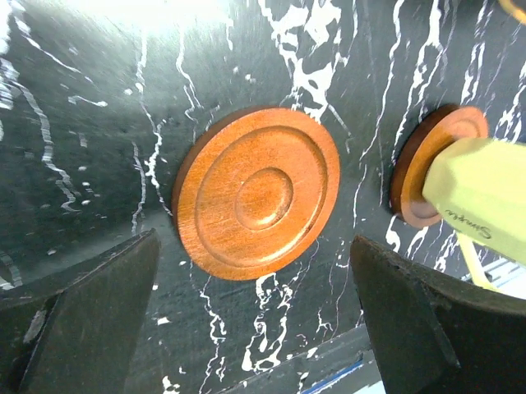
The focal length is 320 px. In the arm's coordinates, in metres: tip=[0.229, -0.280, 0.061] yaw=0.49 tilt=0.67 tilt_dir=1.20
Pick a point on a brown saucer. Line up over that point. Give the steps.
Brown saucer: at (258, 180)
Where the gripper would land: (218, 206)
Error right in the image ≈ 0.027 m
Error up in the image ≈ 0.010 m
Image right, in the arm's axes = (cos(yaw), sin(yaw)) = (cos(0.49), sin(0.49)) = (0.882, 0.471)
Image up, in the arm's axes = (-sin(yaw), cos(yaw)) = (-0.471, 0.882)
Move = error right · image right + error up · image up = 0.027 · (0.882, 0.471) + 0.010 · (-0.471, 0.882) = (0.019, 0.022) m
New position = tip + move = (0.229, -0.280) + (0.019, 0.022) = (0.248, -0.258) m
Length of the move = √(0.019² + 0.022²) = 0.029 m
Lined up to begin with (within 0.02 m)? 0.029 ≥ 0.02, so no
